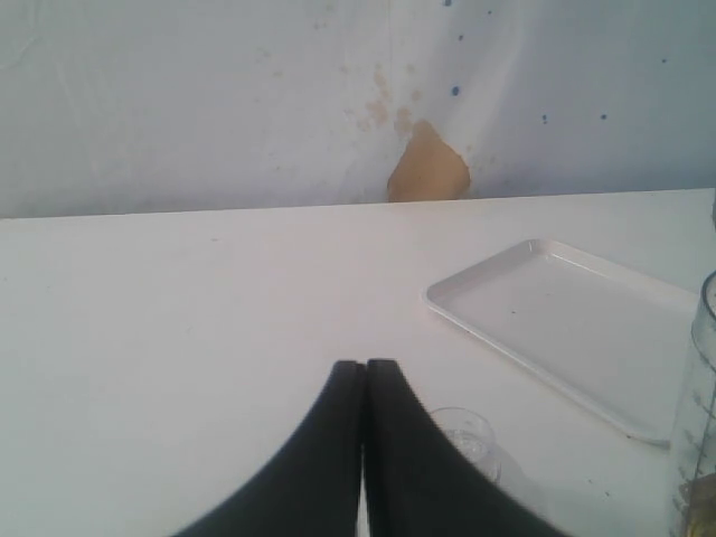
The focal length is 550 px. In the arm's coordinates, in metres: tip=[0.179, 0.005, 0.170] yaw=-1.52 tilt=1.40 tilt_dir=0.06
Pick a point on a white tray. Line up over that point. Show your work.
White tray: pixel (597, 329)
Going straight down, the gripper lands: below the picture
Gap right in the picture: about 0.180 m
Gap up in the picture: about 0.266 m
Picture right, in the arm's axes = (cos(yaw), sin(yaw)) = (cos(-1.52), sin(-1.52)) = (0.051, -0.999)
Picture up, in the arm's axes = (-sin(yaw), cos(yaw)) = (0.999, 0.051)
Move = gap right * picture right + gap up * picture up = 0.180 * (0.051, -0.999) + 0.266 * (0.999, 0.051) = (0.275, -0.166) m
Target = tip + move = (0.179, 0.005) + (0.275, -0.166) = (0.454, -0.161) m
Length of the move = sqrt(0.275^2 + (-0.166)^2) = 0.321 m
Lined up before the move (within 0.02 m)? 0.321 >= 0.02, so no
